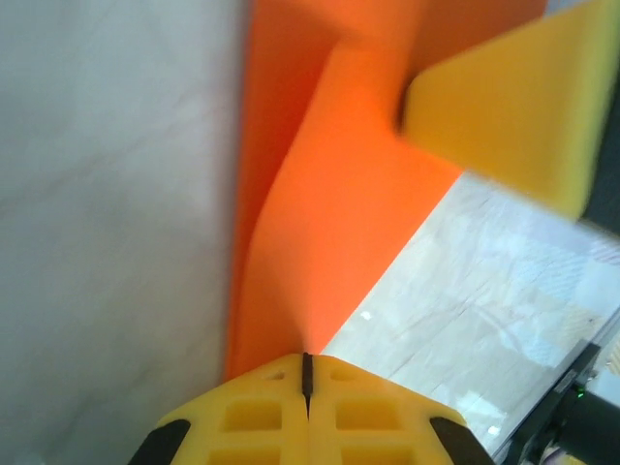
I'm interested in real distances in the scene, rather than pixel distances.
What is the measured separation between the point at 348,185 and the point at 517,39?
0.130 feet

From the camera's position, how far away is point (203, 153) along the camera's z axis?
0.060m

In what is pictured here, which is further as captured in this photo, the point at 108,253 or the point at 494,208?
the point at 494,208

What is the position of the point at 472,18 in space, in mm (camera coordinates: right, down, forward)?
(41, -53, 92)

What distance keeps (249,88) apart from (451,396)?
17.1 cm

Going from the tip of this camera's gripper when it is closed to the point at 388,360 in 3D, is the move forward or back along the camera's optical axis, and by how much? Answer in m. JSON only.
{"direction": "forward", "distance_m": 0.031}

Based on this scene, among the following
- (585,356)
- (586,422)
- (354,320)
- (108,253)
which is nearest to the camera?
(108,253)

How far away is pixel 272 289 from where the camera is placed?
0.078m

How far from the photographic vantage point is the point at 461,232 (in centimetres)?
12.7

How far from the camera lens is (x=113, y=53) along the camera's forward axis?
4.8 cm

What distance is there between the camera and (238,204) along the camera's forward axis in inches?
2.65

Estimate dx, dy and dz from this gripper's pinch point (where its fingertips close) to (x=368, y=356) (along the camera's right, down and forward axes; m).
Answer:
(0.018, 0.002, 0.022)

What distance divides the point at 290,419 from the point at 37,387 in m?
0.039

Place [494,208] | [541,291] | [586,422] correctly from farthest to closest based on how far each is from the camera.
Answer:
1. [586,422]
2. [541,291]
3. [494,208]

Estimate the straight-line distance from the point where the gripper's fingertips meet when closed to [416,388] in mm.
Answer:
72

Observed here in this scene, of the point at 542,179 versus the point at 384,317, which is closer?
the point at 542,179

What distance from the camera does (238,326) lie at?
0.076 m

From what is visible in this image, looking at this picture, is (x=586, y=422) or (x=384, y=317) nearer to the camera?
(x=384, y=317)

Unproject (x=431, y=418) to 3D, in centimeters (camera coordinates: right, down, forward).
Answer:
(2.1, 3.1, 6.3)

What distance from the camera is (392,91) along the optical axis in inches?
3.24

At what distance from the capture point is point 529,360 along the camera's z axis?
0.256 meters

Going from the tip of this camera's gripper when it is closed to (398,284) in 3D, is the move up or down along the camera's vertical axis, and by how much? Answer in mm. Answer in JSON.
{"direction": "up", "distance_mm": 20}

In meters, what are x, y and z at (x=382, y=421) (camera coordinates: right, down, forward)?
(0.015, 0.036, 0.072)

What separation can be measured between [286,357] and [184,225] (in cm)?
4.2

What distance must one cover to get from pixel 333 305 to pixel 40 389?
6.0 cm

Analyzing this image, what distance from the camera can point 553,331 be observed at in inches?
10.95
